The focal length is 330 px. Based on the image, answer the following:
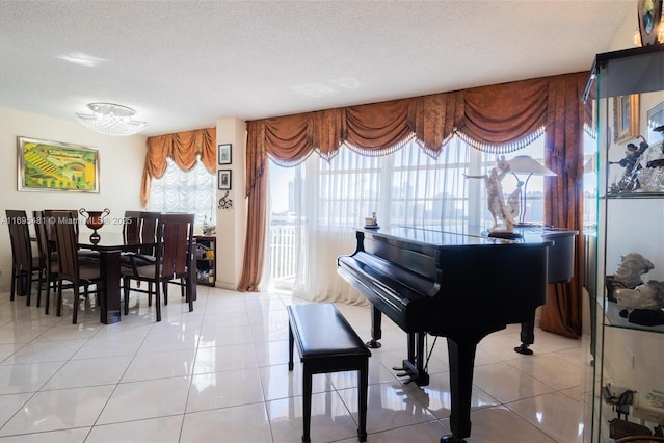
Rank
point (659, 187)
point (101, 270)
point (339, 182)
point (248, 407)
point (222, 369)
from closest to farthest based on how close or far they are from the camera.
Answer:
1. point (659, 187)
2. point (248, 407)
3. point (222, 369)
4. point (101, 270)
5. point (339, 182)

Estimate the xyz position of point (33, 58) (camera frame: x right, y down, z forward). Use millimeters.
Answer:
(-2591, -1414, 2846)

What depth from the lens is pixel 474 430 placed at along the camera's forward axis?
177 centimetres

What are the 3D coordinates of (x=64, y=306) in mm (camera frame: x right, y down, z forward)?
(-3104, 984, 3809)

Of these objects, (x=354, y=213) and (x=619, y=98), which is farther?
(x=354, y=213)

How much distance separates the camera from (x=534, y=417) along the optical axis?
187 cm

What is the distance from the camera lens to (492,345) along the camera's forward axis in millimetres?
2885

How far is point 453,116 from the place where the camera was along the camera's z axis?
348 centimetres

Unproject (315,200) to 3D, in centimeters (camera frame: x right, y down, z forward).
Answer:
(-22, -28, 434)

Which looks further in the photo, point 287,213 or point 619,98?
point 287,213

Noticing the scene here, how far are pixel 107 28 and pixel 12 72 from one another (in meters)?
1.67

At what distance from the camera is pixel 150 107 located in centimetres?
418

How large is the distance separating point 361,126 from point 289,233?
1.90 meters

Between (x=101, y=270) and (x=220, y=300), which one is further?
(x=220, y=300)

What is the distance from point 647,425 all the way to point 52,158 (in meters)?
6.63

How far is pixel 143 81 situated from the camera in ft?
10.9

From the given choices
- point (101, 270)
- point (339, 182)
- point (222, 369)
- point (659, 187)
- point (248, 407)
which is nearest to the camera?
point (659, 187)

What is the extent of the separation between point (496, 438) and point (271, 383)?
53.5 inches

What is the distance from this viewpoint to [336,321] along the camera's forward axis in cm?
200

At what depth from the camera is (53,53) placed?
2.75m

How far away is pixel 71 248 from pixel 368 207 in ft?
10.4

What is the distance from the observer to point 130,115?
4121 mm

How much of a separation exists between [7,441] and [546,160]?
169 inches
